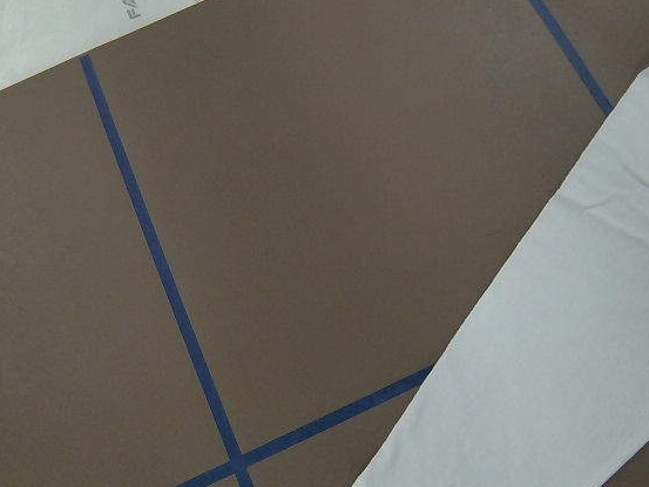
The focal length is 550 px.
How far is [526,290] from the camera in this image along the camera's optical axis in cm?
43.0

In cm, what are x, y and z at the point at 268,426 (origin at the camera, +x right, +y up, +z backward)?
(-4.3, -14.1, -42.1)

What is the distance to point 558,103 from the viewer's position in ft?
1.537

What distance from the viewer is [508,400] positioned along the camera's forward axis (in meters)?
0.410

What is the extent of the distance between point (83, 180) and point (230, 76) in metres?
0.160

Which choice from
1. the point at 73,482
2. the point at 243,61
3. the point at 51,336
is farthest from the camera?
the point at 243,61

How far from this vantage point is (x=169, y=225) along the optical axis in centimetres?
47.0

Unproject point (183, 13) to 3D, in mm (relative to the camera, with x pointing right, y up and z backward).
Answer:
(-133, 218, -523)

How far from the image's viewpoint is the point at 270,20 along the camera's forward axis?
0.513m

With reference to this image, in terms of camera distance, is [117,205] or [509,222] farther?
[117,205]

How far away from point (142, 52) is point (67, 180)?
0.453 ft

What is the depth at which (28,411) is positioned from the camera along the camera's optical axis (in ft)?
1.441

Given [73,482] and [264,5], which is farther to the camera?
[264,5]

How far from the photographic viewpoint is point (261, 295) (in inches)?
17.64

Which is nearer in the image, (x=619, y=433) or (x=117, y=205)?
(x=619, y=433)

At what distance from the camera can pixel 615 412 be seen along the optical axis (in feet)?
1.315

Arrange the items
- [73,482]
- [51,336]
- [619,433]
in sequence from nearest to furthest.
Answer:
[619,433], [73,482], [51,336]

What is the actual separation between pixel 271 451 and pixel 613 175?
35.4 centimetres

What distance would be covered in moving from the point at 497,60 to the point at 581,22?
8.5 centimetres

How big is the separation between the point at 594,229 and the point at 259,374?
0.293 metres

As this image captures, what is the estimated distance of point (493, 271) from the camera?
437mm

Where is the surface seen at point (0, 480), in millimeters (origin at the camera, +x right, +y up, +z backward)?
(-253, -185, -427)

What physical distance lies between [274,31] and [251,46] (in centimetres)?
2.5
